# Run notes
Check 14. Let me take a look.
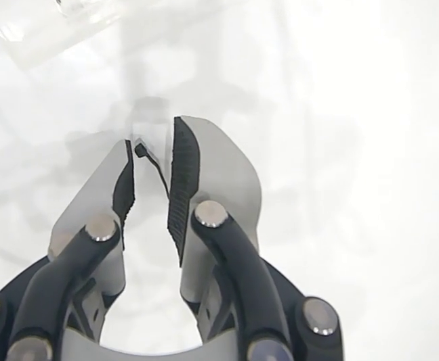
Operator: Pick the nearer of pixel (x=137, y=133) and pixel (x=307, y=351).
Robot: Pixel (x=307, y=351).
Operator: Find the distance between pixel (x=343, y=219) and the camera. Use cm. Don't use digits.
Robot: Eighteen centimetres.
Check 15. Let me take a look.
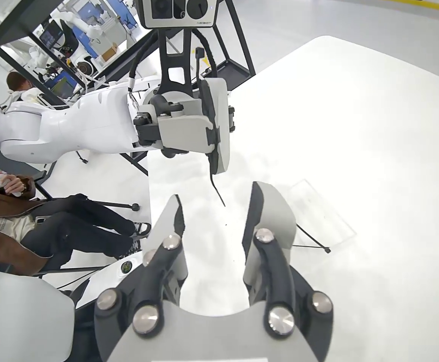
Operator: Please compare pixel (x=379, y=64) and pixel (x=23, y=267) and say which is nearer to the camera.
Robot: Pixel (x=379, y=64).
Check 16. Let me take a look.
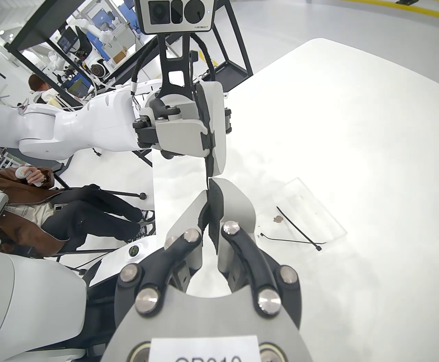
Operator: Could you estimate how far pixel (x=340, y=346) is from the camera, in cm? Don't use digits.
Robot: Sixteen centimetres.
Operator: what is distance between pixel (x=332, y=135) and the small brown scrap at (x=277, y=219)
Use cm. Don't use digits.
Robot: Eighteen centimetres.
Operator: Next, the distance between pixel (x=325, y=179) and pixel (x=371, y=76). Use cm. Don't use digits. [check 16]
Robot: Twenty-six centimetres.
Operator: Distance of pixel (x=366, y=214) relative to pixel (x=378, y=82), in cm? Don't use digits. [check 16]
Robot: Twenty-seven centimetres.
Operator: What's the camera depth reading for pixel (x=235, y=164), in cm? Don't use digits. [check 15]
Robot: Thirty-six centimetres.
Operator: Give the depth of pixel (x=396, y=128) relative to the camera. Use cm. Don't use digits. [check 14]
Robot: Fifteen centimetres.
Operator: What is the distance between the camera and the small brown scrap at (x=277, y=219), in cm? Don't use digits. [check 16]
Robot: Twenty-six centimetres.
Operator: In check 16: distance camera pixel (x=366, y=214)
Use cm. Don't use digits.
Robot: Twenty-one centimetres.
